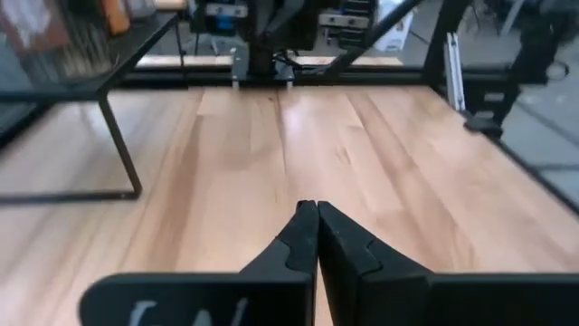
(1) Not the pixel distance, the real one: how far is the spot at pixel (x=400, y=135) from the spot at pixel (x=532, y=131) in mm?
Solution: 2349
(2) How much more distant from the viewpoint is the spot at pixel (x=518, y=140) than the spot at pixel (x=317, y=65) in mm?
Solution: 1410
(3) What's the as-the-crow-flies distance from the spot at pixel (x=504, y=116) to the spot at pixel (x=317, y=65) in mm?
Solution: 461
